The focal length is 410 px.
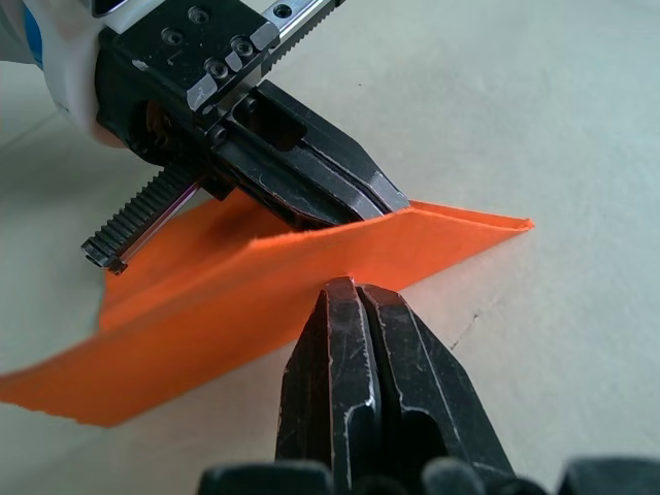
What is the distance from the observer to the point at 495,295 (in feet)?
0.401

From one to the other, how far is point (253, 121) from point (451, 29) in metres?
0.121

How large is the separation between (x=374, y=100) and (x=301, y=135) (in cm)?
7.0

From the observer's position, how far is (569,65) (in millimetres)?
161

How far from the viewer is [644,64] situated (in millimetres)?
152

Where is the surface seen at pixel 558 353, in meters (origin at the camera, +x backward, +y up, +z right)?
(-0.111, -0.030, 0.063)

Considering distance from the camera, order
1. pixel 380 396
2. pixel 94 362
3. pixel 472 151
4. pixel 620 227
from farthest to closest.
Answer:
pixel 472 151, pixel 620 227, pixel 94 362, pixel 380 396

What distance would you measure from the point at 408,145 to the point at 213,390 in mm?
113

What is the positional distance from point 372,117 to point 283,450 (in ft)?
0.477

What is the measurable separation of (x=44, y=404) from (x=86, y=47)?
0.092m

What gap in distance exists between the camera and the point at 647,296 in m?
0.113

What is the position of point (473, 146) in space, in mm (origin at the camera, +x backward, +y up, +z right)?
(-152, 37, 54)

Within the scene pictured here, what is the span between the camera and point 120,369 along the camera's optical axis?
10.2 centimetres

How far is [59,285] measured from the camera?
0.540 ft

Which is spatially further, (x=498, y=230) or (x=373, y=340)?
(x=498, y=230)

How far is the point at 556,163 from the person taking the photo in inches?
5.52

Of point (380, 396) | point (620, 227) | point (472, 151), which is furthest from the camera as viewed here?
point (472, 151)

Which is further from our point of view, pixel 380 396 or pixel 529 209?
pixel 529 209

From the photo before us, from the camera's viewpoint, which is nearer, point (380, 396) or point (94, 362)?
point (380, 396)

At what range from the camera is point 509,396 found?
10.8 centimetres

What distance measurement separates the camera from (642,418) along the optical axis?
0.099 meters

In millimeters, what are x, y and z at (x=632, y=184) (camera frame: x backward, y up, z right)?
(-130, 20, 99)

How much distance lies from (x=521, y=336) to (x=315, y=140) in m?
0.082
